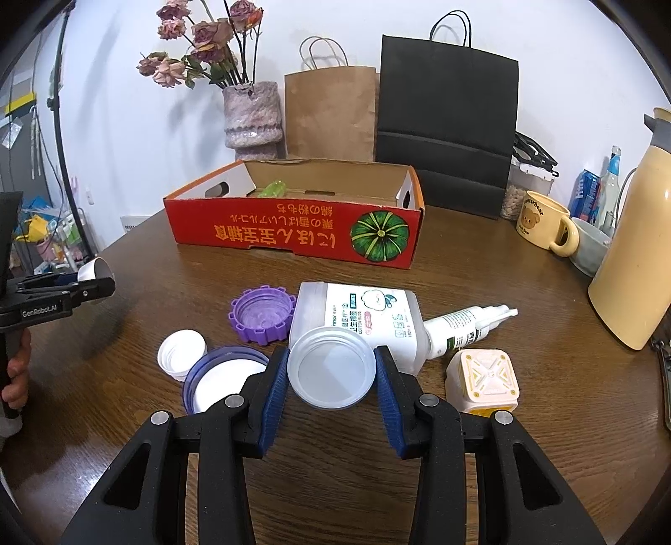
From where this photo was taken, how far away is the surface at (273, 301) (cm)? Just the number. 19.8
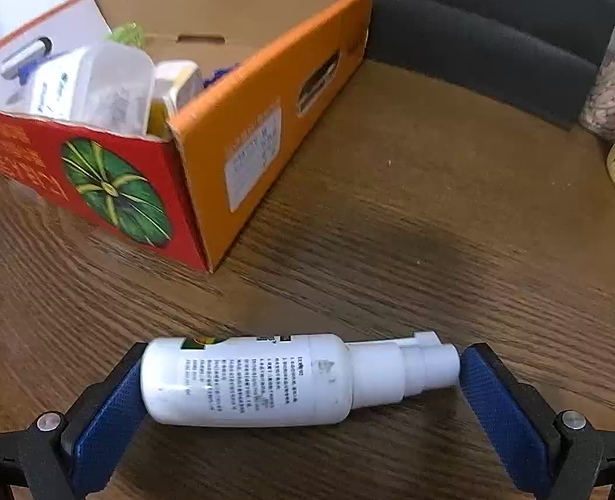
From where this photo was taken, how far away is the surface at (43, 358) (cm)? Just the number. 11.4
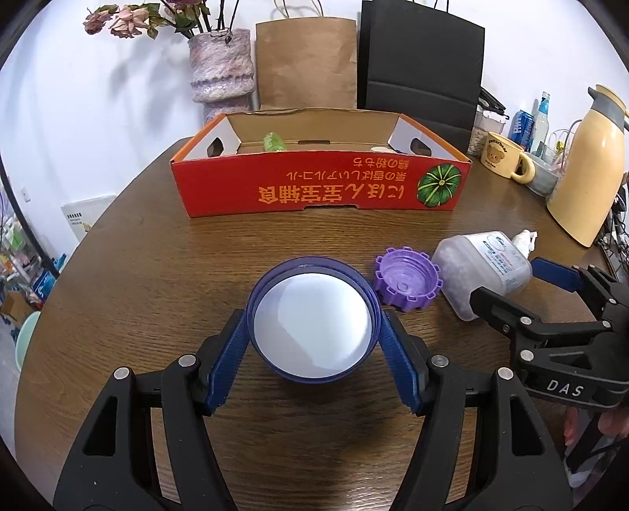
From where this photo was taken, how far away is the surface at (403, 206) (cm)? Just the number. 25.6
